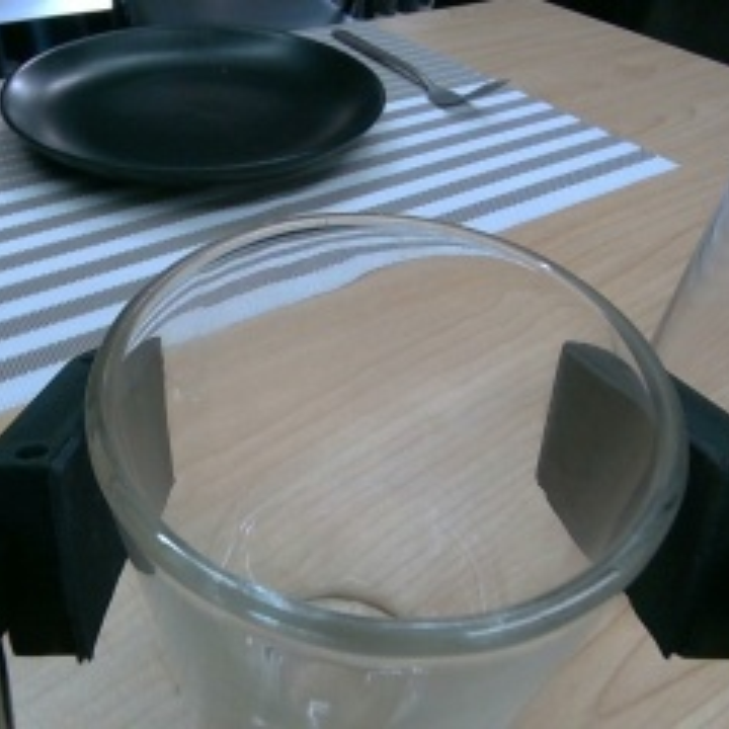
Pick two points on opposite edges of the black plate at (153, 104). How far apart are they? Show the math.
Real size ~ 20.2 cm
Opposite edges: (1, 106), (381, 106)
Apparent size = 381 - 1 = 380 px
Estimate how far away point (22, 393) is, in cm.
23.2
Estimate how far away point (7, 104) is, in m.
0.343
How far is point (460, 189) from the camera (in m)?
0.350
